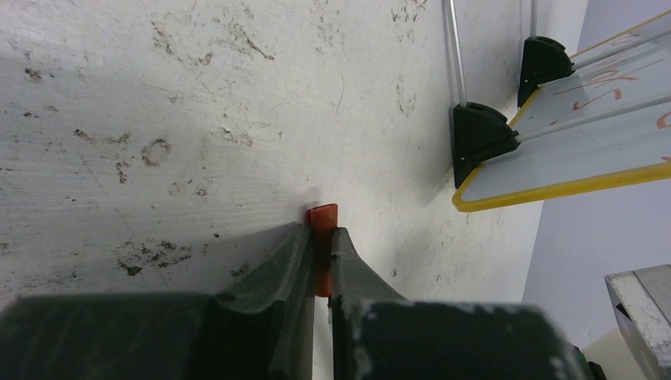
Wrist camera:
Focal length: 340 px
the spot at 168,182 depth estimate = 10.5 cm
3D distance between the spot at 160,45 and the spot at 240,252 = 7.4 cm
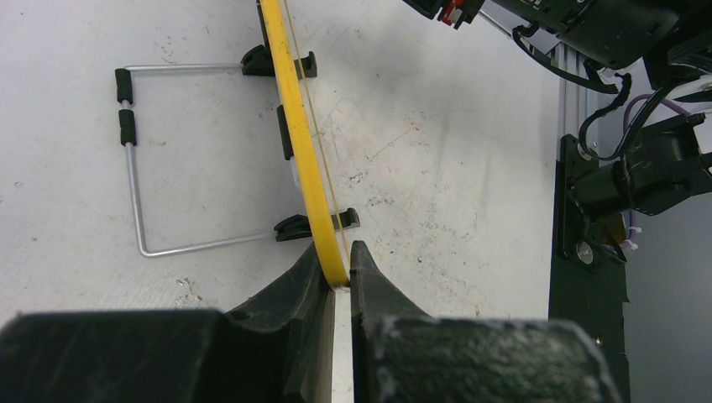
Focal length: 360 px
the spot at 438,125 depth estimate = 42.5 cm
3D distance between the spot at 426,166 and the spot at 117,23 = 31.1 cm
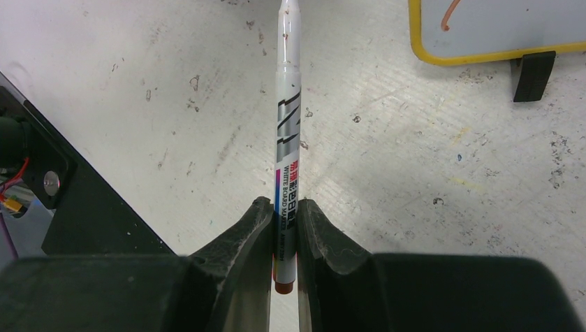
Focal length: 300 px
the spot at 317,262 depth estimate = 6.9 cm
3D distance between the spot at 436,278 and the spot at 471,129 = 19.1 cm
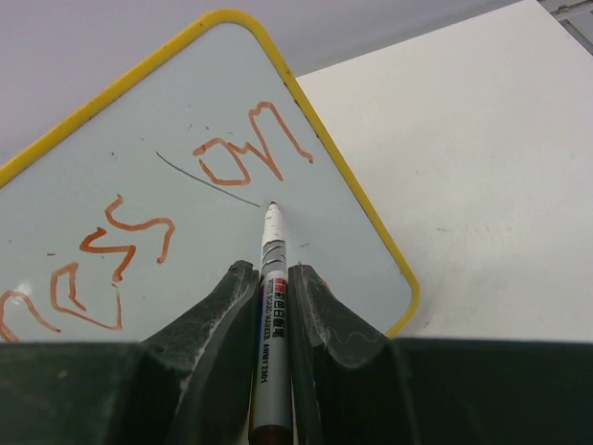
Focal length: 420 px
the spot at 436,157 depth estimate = 35.3 cm
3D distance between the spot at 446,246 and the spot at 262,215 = 16.7 cm
